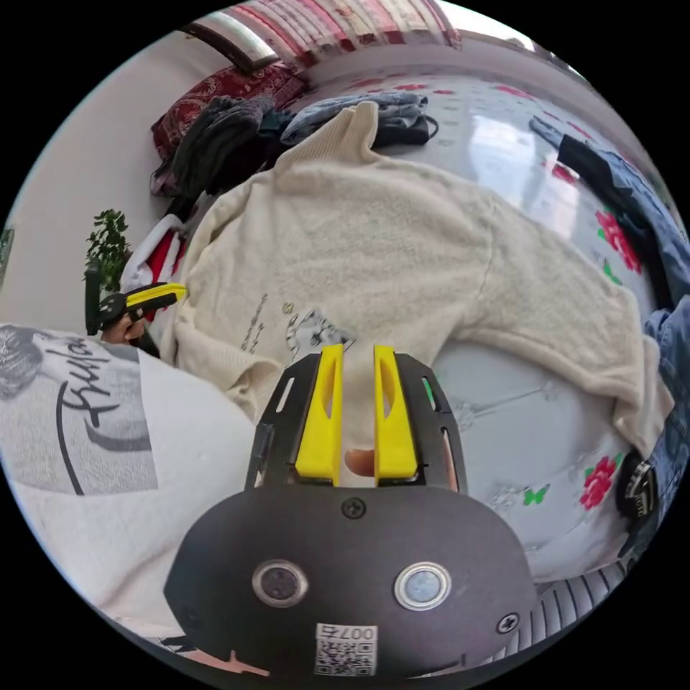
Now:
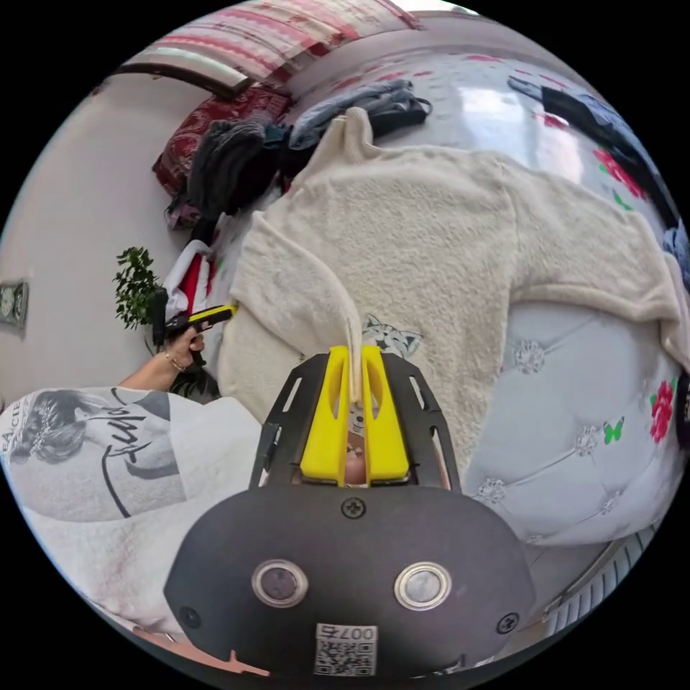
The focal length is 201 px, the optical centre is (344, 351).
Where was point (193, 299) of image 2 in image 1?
[158, 276]
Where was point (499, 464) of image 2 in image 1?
hidden
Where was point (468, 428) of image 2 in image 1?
hidden
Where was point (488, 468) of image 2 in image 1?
hidden
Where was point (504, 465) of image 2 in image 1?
hidden
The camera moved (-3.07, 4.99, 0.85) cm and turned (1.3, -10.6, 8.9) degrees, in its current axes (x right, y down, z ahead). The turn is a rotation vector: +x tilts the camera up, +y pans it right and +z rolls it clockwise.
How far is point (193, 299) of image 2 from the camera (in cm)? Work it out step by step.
Same point in image 1: (158, 276)
Lens distortion: too large to triangulate
Depth ≈ 84.6 cm
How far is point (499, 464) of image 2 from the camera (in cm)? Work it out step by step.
Same point in image 1: hidden, so can't triangulate
Depth ≈ 21.0 cm
